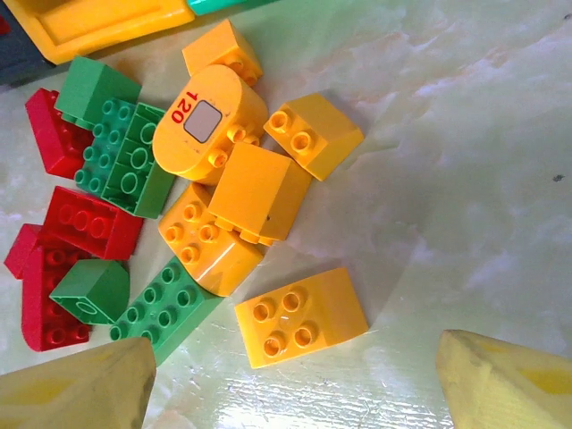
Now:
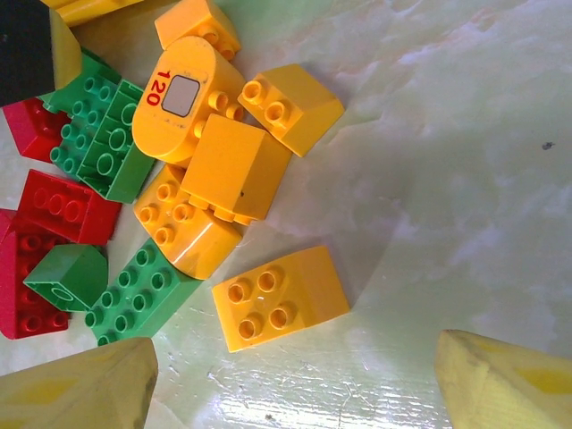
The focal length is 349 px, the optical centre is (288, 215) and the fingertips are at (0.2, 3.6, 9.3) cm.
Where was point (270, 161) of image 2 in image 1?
[293, 186]
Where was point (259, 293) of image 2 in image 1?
[283, 313]
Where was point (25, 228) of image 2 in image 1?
[50, 243]
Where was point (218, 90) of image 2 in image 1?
[242, 117]
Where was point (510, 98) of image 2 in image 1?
[522, 132]
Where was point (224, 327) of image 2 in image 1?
[248, 344]
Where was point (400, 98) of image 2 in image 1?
[418, 128]
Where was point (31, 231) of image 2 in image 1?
[56, 245]
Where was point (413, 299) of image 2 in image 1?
[429, 321]
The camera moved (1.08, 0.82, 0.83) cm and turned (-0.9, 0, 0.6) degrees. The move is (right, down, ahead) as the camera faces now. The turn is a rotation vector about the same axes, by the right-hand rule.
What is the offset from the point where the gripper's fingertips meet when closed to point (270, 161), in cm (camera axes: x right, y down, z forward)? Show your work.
In image 1: (293, 186)
Lens distortion: small
Corrected for the turn = (293, 186) rotated by (0.9, 0, -0.6) degrees = (293, 180)
Parallax in x = 293 - 270 = 23 px
Pixels from centre = 293 - 288 = 5 px
Depth = (focal length * move right - pixels from centre * move ahead) / parallax = (349 * 1.08 - 5 * 0.83) / 23 = (376.92 - 4.15) / 23 = 372.77 / 23 = 16.2 cm
Right of the camera = (x - centre x) * depth / focal length = (270 - 288) * 16.2 / 349 = -0.8 cm
Down from the camera = (y - centre y) * depth / focal length = (161 - 215) * 16.2 / 349 = -2.5 cm
Offset = (right, down, depth) - fingertips = (-0.8, -2.5, 16.2) - (0.2, 3.6, 9.3) = (-1.0, -6.1, 6.9) cm
Between the fingers? no
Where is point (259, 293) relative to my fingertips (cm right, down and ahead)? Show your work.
In image 1: (283, 313)
Lens distortion: small
Corrected for the turn = (283, 313) rotated by (0.9, 0, -0.6) degrees = (284, 307)
Parallax in x = 284 - 259 = 25 px
Pixels from centre = 284 - 288 = -4 px
Depth = (focal length * move right - pixels from centre * move ahead) / parallax = (349 * 1.08 - (-4) * 0.83) / 25 = (376.92 - (-3.32)) / 25 = 380.24 / 25 = 15.2 cm
Right of the camera = (x - centre x) * depth / focal length = (259 - 288) * 15.2 / 349 = -1.3 cm
Down from the camera = (y - centre y) * depth / focal length = (293 - 215) * 15.2 / 349 = 3.4 cm
Offset = (right, down, depth) - fingertips = (-1.3, 3.4, 15.2) - (0.2, 3.6, 9.3) = (-1.5, -0.2, 5.9) cm
Between the fingers? no
